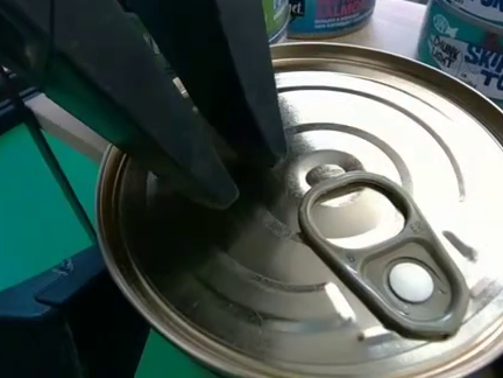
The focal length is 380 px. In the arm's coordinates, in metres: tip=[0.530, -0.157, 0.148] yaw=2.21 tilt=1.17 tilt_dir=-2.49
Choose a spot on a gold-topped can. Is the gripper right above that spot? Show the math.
Gold-topped can: pixel (433, 158)
Going straight down, the gripper lands at: (319, 233)
Error right in the image ≈ 0.023 m
Error up in the image ≈ -0.004 m
Image right, in the arm's axes = (cos(yaw), sin(yaw)) = (cos(2.21), sin(2.21)) = (-0.597, 0.803)
Image up, in the arm's axes = (-sin(yaw), cos(yaw)) = (-0.803, -0.597)
Move = error right × image right + error up × image up = 0.023 × (-0.597, 0.803) + (-0.004) × (-0.803, -0.597) = (-0.011, 0.021) m
New position = tip + move = (0.530, -0.157) + (-0.011, 0.021) = (0.519, -0.136) m
Distance to move = √((-0.011)² + 0.021²) = 0.024 m
Lined up (within 0.02 m)? 0.024 ≥ 0.02, so no
